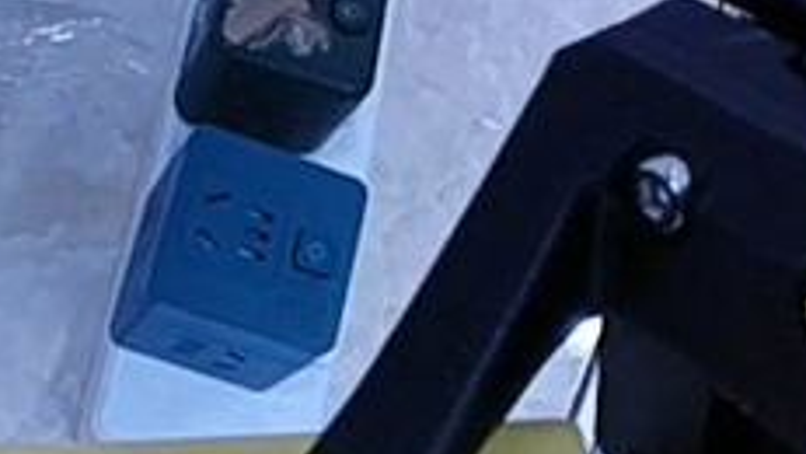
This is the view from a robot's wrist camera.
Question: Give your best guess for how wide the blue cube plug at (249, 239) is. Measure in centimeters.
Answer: 6.4

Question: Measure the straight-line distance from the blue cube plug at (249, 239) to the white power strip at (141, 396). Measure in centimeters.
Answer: 7.4

